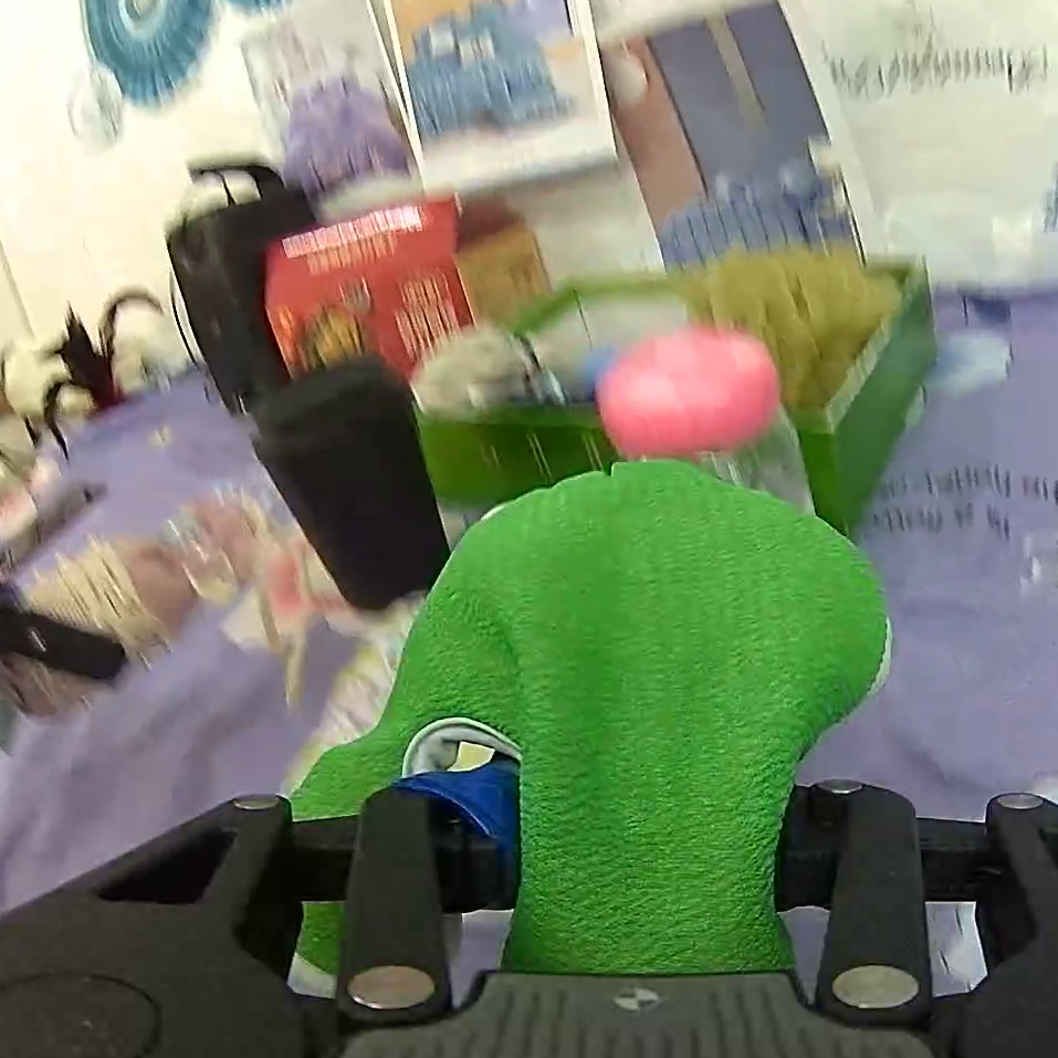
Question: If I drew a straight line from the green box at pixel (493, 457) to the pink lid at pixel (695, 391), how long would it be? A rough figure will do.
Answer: roughly 22cm

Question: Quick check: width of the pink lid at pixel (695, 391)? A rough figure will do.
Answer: It measures about 6cm.

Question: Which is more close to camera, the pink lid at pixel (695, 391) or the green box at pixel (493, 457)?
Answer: The pink lid is in front.

